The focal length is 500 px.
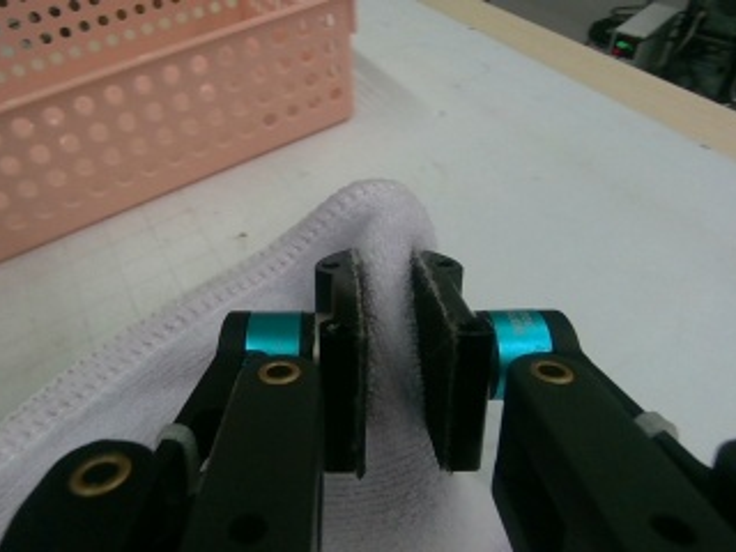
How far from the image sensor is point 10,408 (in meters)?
0.208

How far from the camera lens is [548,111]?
0.323 m

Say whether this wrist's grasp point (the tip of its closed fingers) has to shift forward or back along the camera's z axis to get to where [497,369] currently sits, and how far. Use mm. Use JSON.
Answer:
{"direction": "back", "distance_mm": 32}

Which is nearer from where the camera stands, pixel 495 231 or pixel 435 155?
pixel 495 231

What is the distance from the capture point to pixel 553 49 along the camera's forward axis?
0.394 m

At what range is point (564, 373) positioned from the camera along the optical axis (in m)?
0.072

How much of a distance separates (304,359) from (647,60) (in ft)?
5.545

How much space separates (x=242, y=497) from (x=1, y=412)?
0.720ft

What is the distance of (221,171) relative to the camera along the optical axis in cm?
30.5

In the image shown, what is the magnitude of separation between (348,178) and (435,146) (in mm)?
59

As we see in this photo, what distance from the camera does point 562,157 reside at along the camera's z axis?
29.2cm

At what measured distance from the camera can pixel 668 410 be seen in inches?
7.60

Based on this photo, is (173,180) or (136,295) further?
(173,180)

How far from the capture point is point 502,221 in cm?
26.2

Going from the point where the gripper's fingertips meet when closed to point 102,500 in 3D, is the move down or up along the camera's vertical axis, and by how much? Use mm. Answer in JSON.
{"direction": "down", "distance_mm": 17}

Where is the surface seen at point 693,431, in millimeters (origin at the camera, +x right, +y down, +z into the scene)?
(117, 56, 188)

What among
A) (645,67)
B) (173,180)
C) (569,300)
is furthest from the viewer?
(645,67)

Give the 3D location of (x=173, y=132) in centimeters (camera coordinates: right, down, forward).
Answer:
(-10.7, -7.9, 26.8)

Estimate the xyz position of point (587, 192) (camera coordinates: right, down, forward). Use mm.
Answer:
(115, -44, 272)

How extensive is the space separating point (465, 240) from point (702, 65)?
148.2cm

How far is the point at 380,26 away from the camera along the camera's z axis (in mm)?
420

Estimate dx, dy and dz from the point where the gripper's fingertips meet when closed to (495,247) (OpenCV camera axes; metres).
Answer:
(0.062, -0.021, 0.138)

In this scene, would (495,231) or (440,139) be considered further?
(440,139)

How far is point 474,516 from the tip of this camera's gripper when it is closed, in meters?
0.102

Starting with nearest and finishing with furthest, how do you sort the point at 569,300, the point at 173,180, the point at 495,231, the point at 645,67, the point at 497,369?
the point at 497,369
the point at 569,300
the point at 495,231
the point at 173,180
the point at 645,67

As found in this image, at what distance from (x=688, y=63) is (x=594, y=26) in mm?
399

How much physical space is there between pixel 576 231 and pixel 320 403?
0.222m
